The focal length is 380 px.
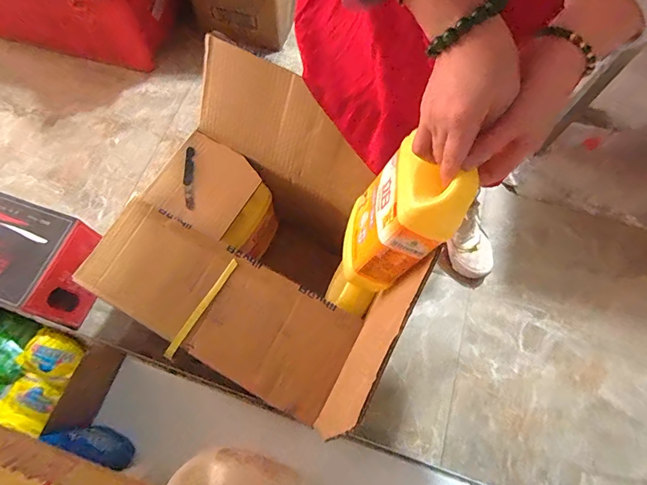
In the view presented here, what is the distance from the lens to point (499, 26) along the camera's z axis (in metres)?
0.29

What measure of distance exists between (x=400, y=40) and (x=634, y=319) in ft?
2.55

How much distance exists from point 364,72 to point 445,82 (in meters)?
0.24

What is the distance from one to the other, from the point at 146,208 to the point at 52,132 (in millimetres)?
547

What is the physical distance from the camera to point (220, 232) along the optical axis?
23.00 inches

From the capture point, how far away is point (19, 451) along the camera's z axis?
0.22 metres

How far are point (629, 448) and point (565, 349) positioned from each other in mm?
191

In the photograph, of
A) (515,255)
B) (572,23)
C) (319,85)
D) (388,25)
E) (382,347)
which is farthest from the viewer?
(515,255)

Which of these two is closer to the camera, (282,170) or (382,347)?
(382,347)

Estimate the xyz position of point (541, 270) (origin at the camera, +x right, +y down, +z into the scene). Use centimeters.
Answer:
(48.0, 6.1, 85.3)

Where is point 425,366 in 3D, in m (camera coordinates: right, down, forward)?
(0.201, 0.244, 0.759)

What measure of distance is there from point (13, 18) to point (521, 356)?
1.38 metres

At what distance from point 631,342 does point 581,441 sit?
231 millimetres

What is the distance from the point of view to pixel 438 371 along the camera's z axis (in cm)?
75.4

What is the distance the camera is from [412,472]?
56.9 cm

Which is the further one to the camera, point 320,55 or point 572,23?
point 320,55

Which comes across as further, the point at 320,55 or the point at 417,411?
the point at 417,411

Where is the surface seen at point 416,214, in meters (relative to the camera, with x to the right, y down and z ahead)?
(0.093, -0.028, 0.383)

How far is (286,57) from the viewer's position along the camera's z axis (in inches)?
41.41

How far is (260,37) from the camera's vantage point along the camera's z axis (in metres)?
1.00

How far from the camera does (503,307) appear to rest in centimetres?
81.3

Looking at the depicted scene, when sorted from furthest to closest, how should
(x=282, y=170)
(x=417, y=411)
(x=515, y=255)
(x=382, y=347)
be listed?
(x=515, y=255) > (x=417, y=411) > (x=282, y=170) > (x=382, y=347)

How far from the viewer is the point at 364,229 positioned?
1.568 ft
